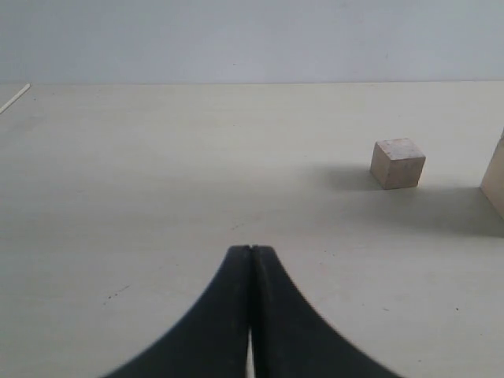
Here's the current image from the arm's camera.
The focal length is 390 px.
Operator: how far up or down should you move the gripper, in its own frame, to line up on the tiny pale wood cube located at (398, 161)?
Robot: 61 millimeters down
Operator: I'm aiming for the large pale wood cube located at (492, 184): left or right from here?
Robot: right
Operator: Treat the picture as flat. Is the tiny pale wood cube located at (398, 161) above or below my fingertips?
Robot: above
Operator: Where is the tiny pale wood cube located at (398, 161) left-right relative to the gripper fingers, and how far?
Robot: 153 millimeters right
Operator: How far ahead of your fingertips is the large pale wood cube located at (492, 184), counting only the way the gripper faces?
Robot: about 278 millimeters
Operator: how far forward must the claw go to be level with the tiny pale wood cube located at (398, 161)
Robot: about 286 millimeters
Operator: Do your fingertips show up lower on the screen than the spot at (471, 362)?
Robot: no
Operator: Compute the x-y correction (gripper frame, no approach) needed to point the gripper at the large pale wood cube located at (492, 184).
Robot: 251 millimeters right, then 85 millimeters down
